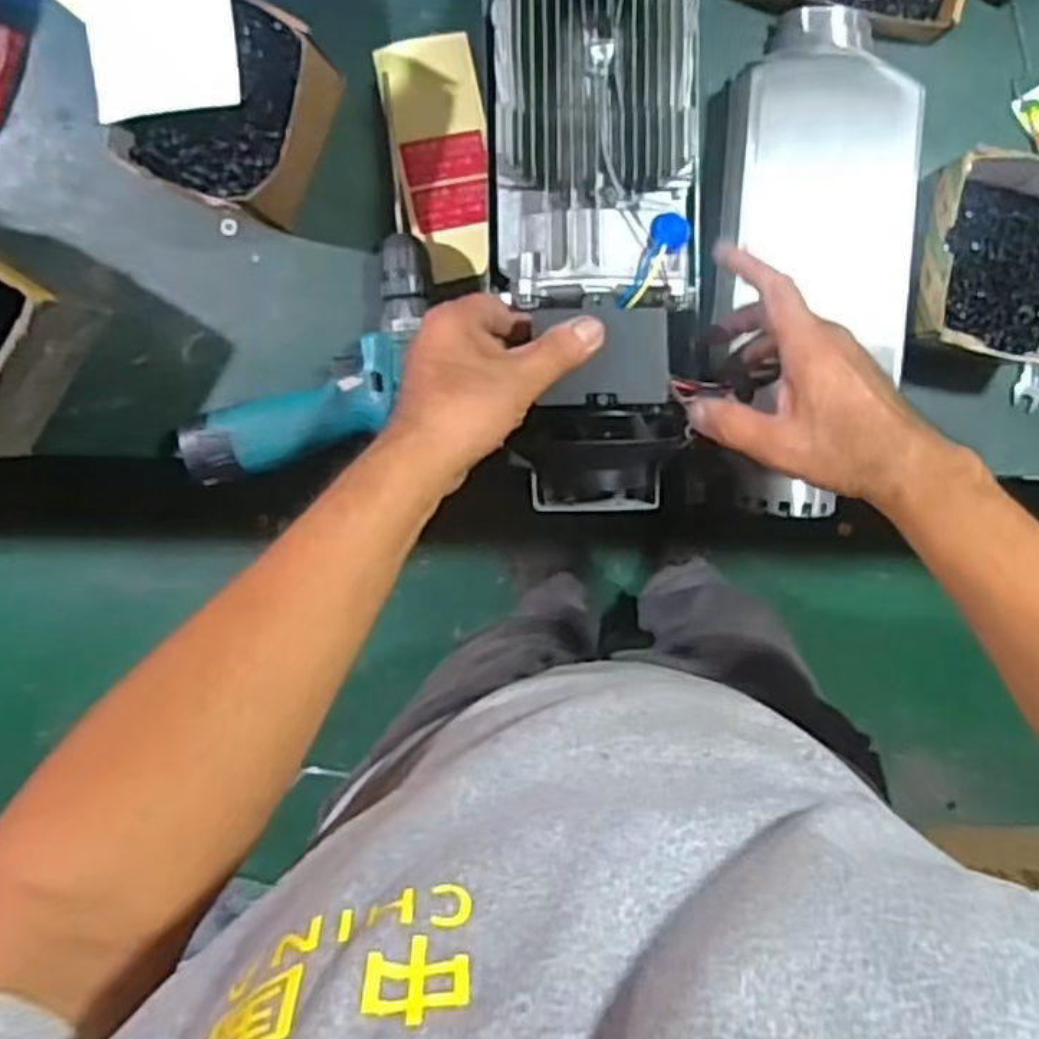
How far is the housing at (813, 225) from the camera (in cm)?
67.8
